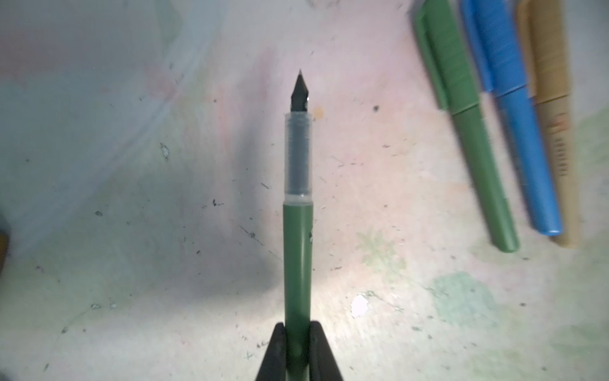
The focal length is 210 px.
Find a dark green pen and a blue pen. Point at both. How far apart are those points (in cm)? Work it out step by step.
Dark green pen: pixel (295, 300), depth ≈ 8.2 cm
Blue pen: pixel (489, 27), depth ≈ 10.7 cm
Gap across the image ≈ 15.3 cm
Depth gap = 10.7 − 8.2 = 2.5 cm
Distance = √(gap across the image² + depth gap²) = √(15.3² + 2.5²) = 15.5 cm
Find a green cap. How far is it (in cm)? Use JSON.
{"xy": [436, 30], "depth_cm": 10.7}
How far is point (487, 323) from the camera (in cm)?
12.8
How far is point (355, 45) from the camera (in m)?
0.11
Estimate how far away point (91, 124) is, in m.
0.11
